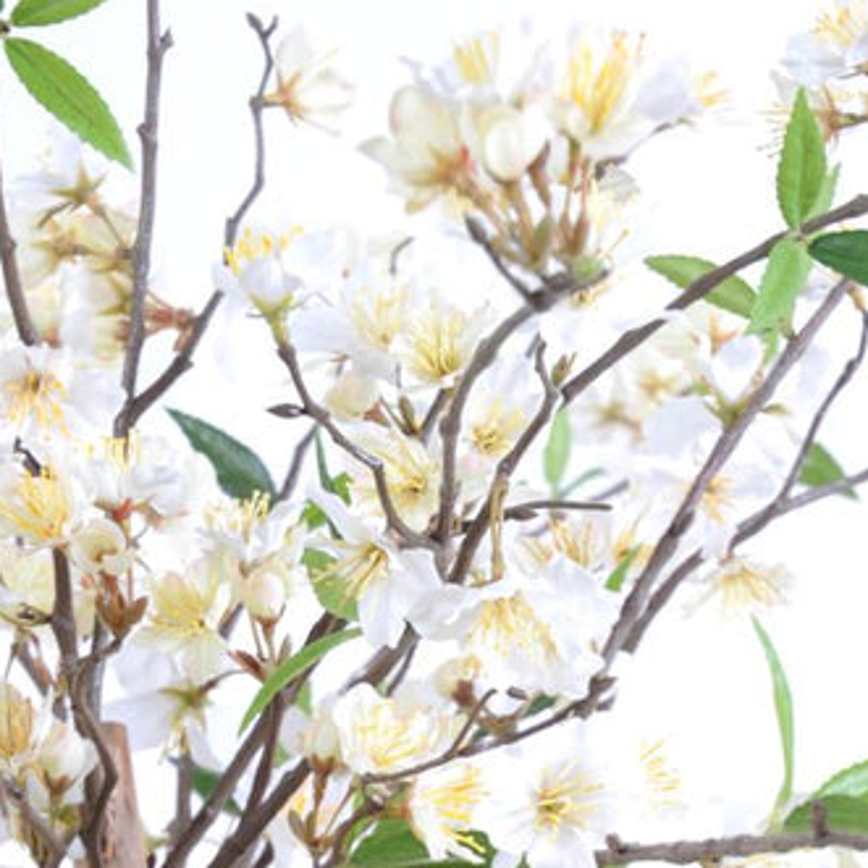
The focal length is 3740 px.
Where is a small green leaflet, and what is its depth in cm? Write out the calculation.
Pixel: (782, 714)
Edges: (756, 617), (780, 811)
Size in pixels = sqrt((780 - 756)^2 + (811 - 617)^2) = 195 px
Actual size: about 4.8 cm
Distance from the camera = focal length * actual size / size in pixels = 3740 * 4.8 / 195 = 92.1 cm
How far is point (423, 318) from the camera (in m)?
0.910
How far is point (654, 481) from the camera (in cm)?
96.6
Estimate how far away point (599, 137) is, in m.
0.776
